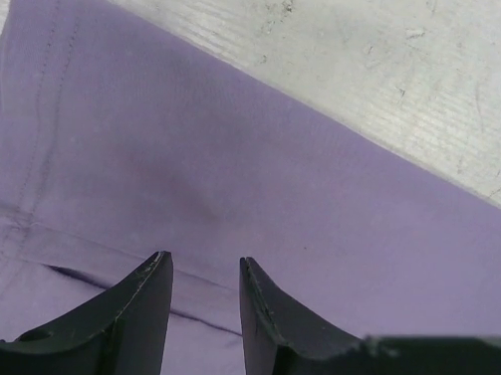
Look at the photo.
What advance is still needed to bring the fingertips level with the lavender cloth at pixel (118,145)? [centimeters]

4.6

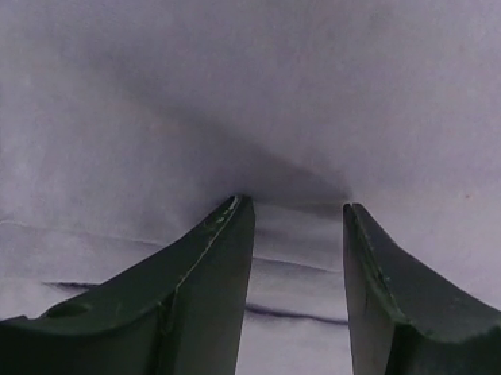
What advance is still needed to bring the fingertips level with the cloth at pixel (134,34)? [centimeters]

1.8

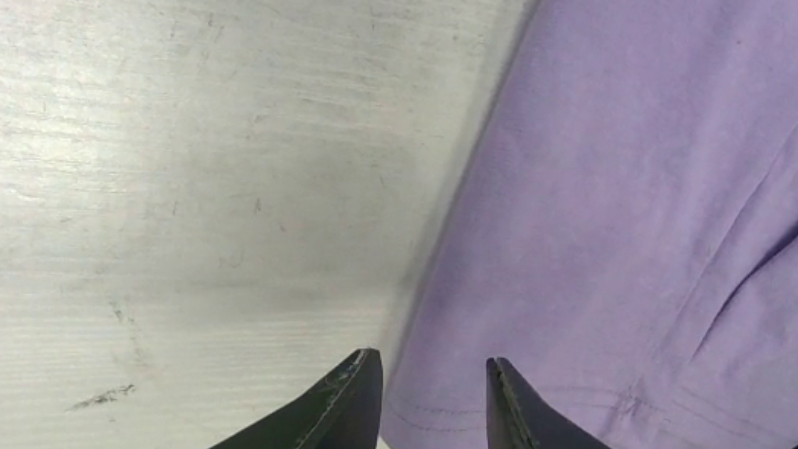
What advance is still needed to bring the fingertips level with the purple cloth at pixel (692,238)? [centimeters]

6.5

